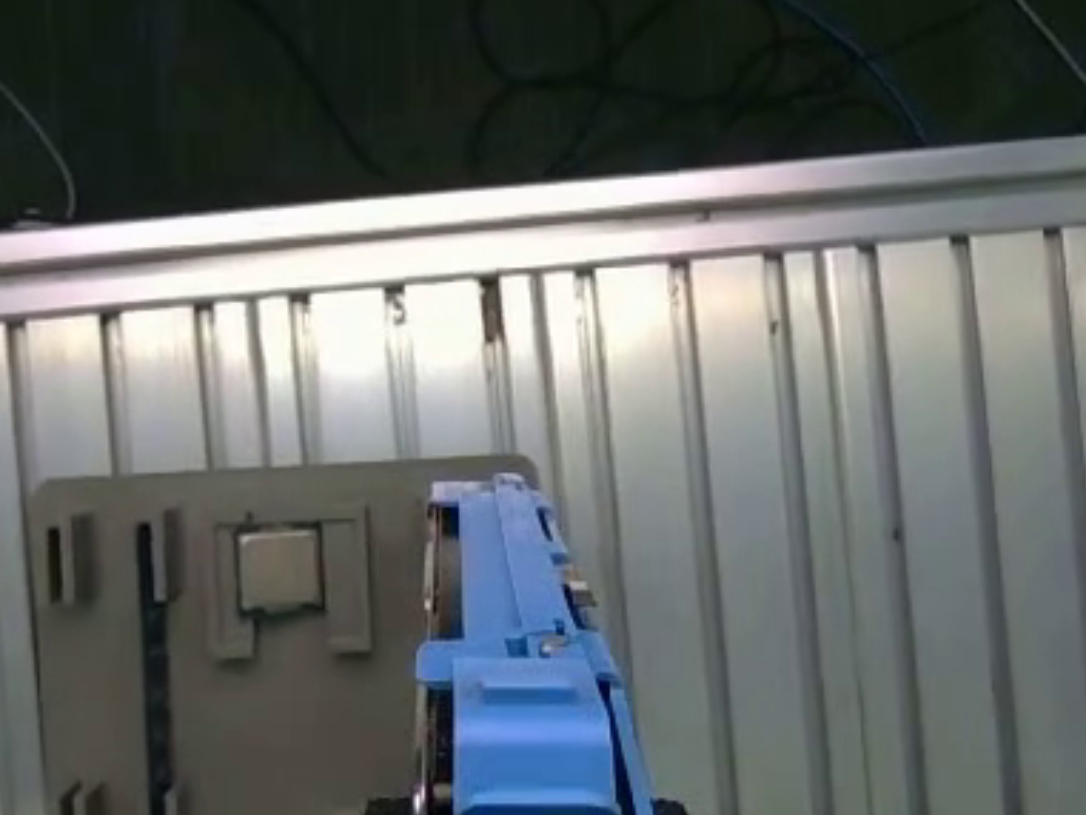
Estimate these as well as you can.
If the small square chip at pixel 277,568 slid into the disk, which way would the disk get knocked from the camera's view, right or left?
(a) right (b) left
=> a
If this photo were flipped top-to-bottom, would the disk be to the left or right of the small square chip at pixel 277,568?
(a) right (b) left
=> a
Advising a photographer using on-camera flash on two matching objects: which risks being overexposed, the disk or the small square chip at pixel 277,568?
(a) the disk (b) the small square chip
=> a
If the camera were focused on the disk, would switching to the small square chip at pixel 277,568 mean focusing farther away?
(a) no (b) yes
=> b
